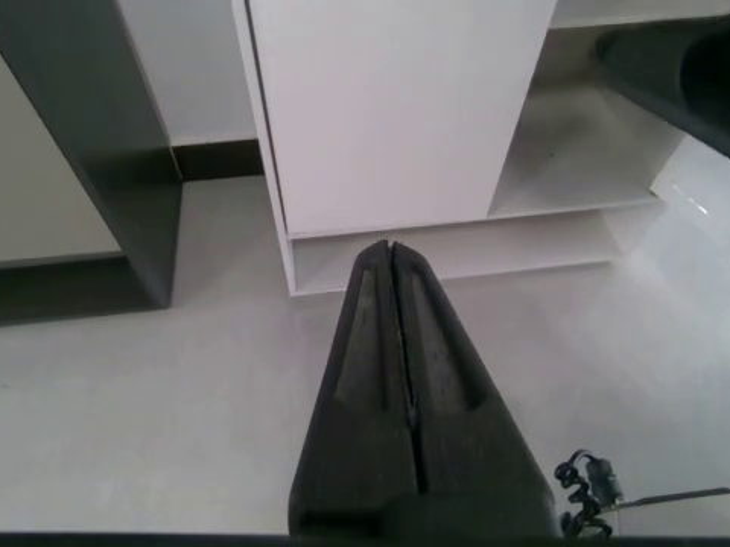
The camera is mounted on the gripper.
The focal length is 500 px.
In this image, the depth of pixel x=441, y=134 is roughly 501 mm.
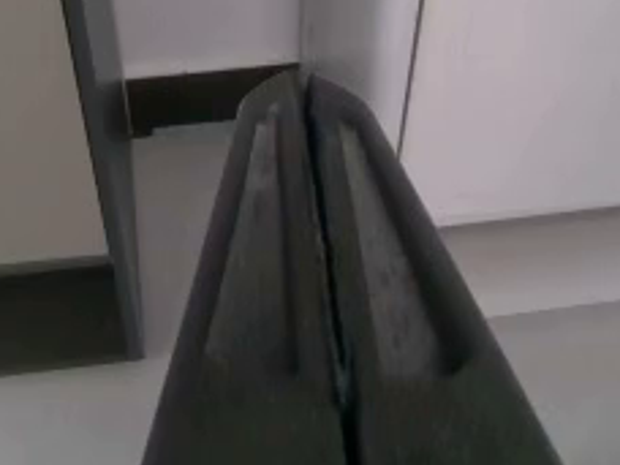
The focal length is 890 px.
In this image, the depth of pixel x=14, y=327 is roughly 680 mm.
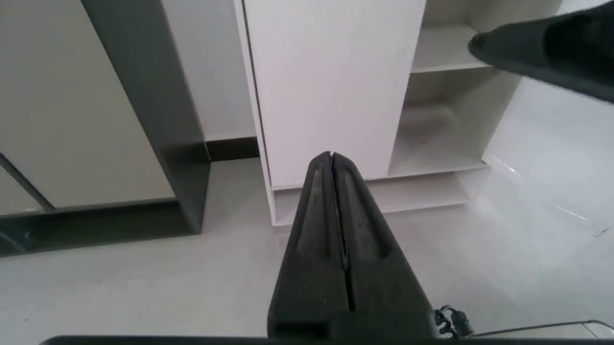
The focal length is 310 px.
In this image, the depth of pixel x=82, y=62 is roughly 428 mm.
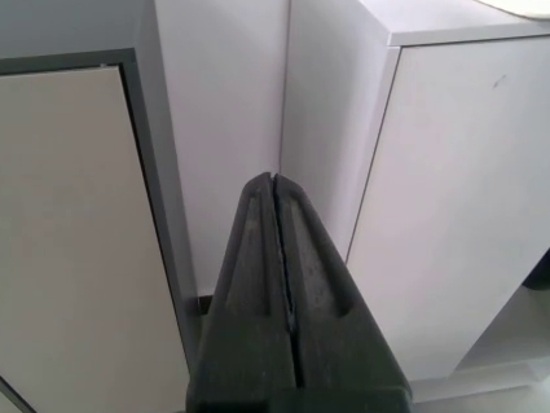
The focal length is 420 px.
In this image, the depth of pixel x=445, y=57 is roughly 333 mm.
